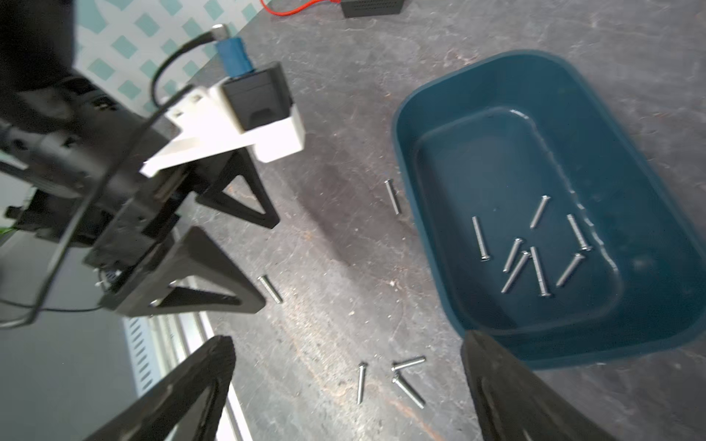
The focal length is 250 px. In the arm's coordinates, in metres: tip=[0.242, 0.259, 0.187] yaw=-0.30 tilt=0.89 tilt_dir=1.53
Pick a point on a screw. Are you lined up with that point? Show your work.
Screw: pixel (545, 198)
Going straight down, the gripper lands at: (400, 334)
Error right in the image ≈ 0.153 m
Error up in the image ≈ 0.121 m
Image right, in the arm's axes = (cos(yaw), sin(yaw)) = (cos(-0.30), sin(-0.30)) = (0.955, -0.296)
Image up, in the arm's axes = (-sin(yaw), cos(yaw)) = (0.296, 0.955)
Move = error right × image right + error up × image up = 0.153 × (0.955, -0.296) + 0.121 × (0.296, 0.955) = (0.182, 0.070) m
New position = tip + move = (0.242, 0.259) + (0.182, 0.070) = (0.424, 0.329) m
Length of the move = √(0.182² + 0.070²) = 0.195 m
Lined up (within 0.02 m)? 0.195 ≥ 0.02, so no
